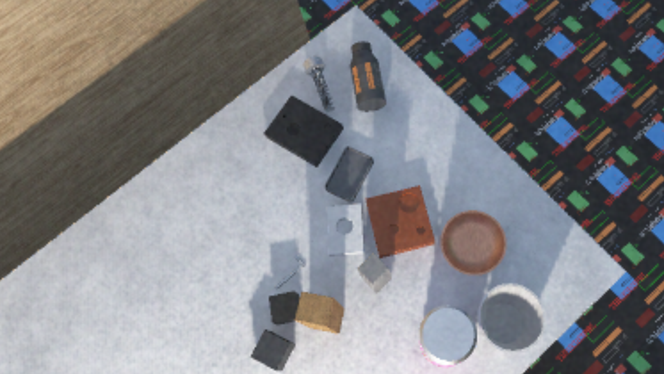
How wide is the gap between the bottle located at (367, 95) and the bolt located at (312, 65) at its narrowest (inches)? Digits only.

1.3

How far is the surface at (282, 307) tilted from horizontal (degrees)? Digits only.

0

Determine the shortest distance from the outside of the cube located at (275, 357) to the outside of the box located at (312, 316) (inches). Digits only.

1.1

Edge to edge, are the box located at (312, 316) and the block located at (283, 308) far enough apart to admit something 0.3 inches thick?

Yes.

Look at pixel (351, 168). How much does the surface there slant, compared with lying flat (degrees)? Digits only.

0

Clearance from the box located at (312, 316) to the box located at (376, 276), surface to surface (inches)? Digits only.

1.7

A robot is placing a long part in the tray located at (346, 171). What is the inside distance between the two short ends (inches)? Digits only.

2.7

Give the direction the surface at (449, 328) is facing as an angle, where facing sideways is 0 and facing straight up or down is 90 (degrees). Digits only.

90

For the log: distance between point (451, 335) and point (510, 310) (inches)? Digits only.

5.9

